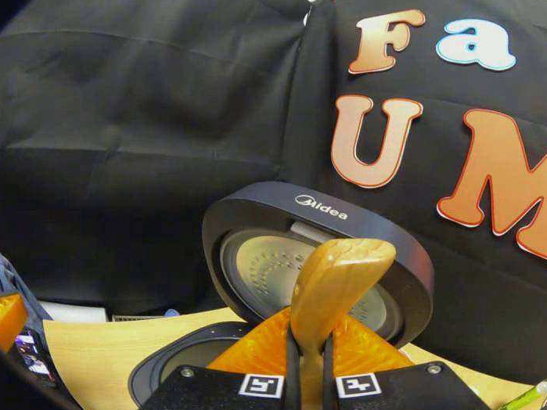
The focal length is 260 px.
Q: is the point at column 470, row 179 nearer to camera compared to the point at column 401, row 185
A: Yep.
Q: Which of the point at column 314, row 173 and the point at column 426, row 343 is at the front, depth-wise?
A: Between the point at column 314, row 173 and the point at column 426, row 343, the one more in the foreground is the point at column 426, row 343.
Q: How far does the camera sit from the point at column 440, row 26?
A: Judging by eye, the point at column 440, row 26 is 0.425 meters from the camera.
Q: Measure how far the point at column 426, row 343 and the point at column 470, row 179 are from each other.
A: A string stretched from the point at column 426, row 343 to the point at column 470, row 179 would measure 0.520 meters.
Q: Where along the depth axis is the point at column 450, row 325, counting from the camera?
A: The point at column 450, row 325 appears at a camera distance of 0.467 meters.
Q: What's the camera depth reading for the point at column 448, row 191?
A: The depth at the point at column 448, row 191 is 0.491 meters.
